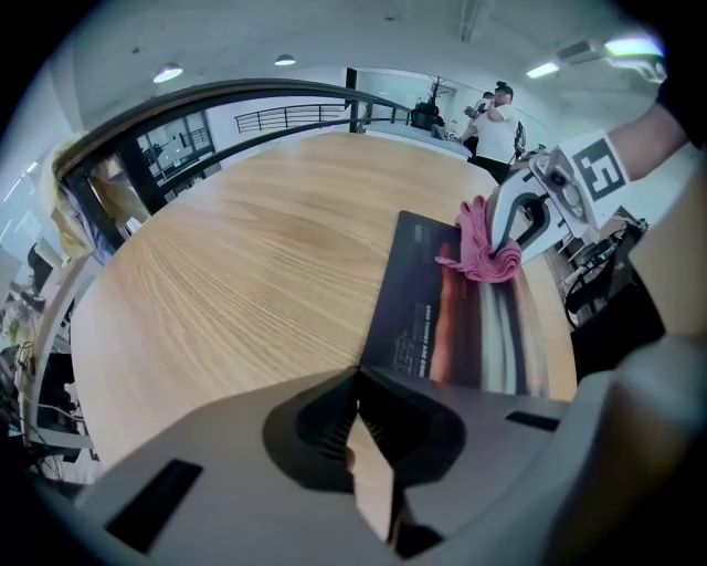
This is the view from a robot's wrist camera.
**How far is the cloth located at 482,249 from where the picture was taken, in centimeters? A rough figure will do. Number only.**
17

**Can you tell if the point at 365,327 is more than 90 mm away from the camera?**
yep

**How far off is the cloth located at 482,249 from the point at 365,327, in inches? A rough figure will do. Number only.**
7

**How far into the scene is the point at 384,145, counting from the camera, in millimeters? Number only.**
513

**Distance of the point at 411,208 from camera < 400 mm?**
yep

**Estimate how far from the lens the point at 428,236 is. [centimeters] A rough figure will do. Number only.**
20

